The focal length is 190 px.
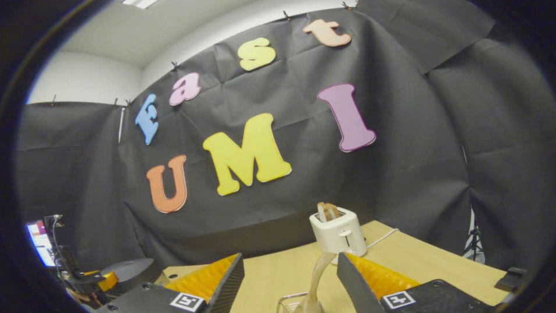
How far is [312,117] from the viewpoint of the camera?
748mm

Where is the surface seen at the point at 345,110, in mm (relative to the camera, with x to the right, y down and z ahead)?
(263, -216, 708)

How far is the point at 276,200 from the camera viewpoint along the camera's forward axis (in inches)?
29.29

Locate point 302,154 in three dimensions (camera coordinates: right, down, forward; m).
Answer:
(0.097, -0.011, 0.740)

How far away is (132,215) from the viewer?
0.919 metres

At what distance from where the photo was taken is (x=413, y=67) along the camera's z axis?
2.052ft

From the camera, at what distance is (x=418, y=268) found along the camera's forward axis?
0.943ft

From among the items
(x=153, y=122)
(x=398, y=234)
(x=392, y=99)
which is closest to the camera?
(x=398, y=234)

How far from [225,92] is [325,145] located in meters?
0.564

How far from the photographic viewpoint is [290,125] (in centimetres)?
77.2

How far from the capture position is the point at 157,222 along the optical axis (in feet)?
2.839

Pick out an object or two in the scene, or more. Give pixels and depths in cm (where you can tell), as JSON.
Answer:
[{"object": "wooden spoon", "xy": [316, 285]}, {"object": "table", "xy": [428, 262], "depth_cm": 28.8}, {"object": "toaster", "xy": [338, 231], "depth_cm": 46.1}]

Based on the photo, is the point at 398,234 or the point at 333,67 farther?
the point at 333,67

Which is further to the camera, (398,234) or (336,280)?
(398,234)

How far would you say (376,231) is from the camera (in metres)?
0.610

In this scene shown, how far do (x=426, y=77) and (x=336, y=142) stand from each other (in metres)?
0.589

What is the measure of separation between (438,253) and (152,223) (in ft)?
4.266

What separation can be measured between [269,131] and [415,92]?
66.4cm
